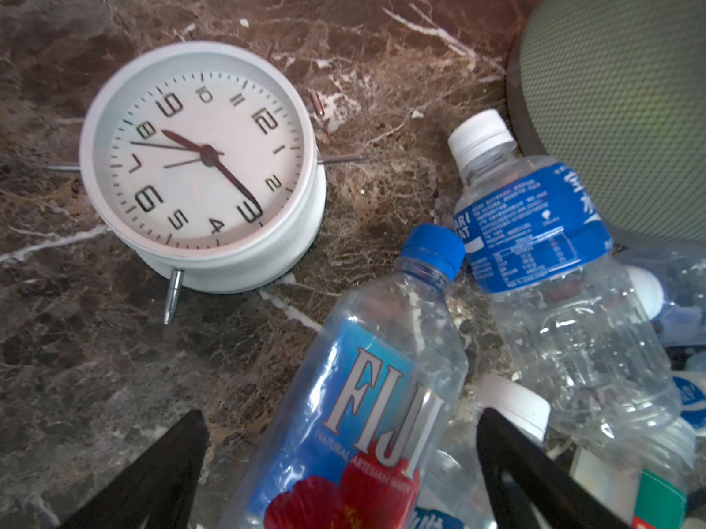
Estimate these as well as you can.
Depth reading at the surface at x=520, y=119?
About 22.2 centimeters
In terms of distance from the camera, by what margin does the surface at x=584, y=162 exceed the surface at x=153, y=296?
About 3.5 centimeters
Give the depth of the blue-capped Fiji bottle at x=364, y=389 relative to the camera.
About 10.8 centimeters
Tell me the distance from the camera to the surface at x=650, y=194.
About 18.7 centimeters
